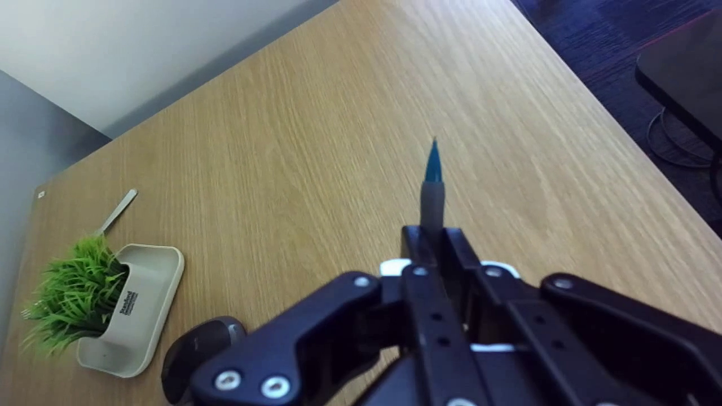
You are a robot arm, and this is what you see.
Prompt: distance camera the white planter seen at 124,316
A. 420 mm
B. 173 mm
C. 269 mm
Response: A

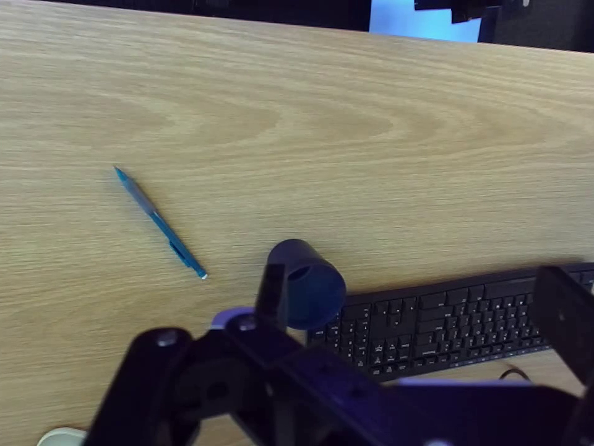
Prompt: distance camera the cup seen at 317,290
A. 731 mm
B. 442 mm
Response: B

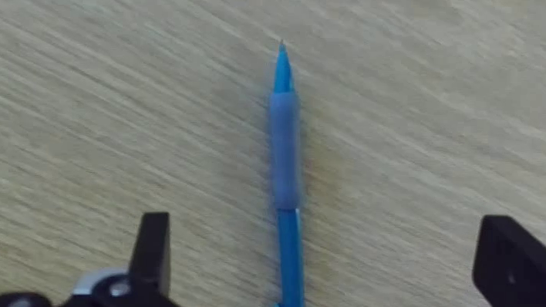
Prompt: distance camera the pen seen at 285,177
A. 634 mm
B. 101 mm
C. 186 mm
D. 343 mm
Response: C

